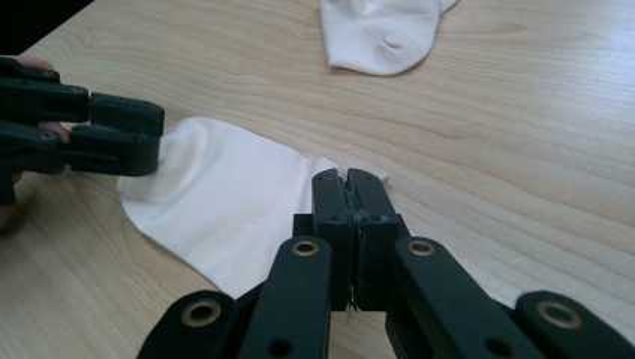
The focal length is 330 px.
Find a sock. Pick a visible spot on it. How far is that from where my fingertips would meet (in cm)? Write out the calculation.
Where the fingertips would meet: at (342, 198), depth ≈ 11.2 cm
Sock: at (379, 32), depth ≈ 21.3 cm
Forward = object depth − fingertip depth = 21.3 − 11.2 = 10.1 cm
Right of the fingertips ≈ 3.2 cm
Down from the fingertips ≈ -10.3 cm
Straight-line distance = √(forward² + right² + down²) = √(10.1² + 3.2² + (-10.3)²) = 14.8 cm
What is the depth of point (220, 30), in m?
0.286
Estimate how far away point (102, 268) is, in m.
0.176
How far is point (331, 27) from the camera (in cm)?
23.1
